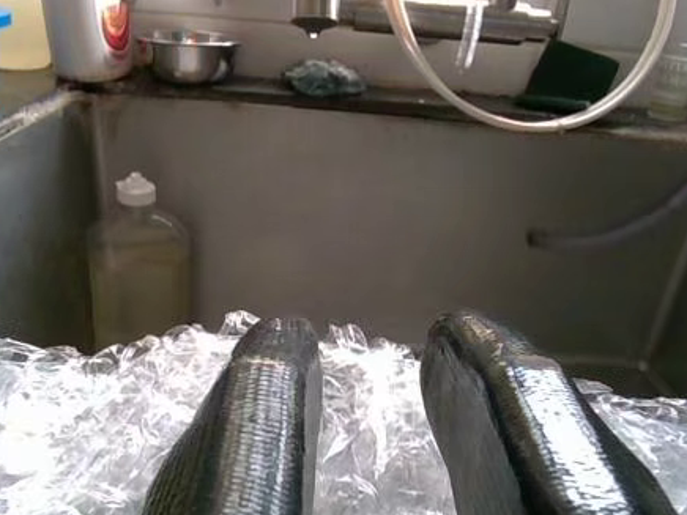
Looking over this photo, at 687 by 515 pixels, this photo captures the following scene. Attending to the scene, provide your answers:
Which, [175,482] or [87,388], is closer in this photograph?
[175,482]

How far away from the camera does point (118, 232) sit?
0.497m

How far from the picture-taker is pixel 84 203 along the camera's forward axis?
20.00 inches

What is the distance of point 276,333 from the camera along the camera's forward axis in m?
0.086

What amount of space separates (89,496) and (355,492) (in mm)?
47

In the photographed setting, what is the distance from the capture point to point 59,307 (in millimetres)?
468

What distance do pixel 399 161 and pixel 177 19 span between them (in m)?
0.223

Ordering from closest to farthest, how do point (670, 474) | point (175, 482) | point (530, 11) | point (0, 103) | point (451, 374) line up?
1. point (175, 482)
2. point (451, 374)
3. point (670, 474)
4. point (0, 103)
5. point (530, 11)

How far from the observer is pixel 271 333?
8.6 centimetres

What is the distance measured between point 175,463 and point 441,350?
4.1 cm

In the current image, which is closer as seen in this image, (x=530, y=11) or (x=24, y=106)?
(x=24, y=106)

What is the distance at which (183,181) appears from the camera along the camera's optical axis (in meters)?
0.546

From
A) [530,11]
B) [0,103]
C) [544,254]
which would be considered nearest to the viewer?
[0,103]

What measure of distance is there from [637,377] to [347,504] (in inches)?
22.60

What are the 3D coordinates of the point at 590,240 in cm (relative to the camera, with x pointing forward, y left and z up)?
(56.6, -22.1, 1.4)

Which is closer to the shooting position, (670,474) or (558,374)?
(558,374)

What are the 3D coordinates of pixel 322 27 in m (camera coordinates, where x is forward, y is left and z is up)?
(0.330, 0.011, 0.119)

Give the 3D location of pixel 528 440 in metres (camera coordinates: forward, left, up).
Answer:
(0.063, -0.019, -0.019)

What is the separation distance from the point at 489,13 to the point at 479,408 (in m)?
0.488

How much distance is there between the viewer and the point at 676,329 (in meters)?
0.570

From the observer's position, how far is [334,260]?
0.574 meters

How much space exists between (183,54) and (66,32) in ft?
0.287

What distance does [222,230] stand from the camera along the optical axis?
563 millimetres
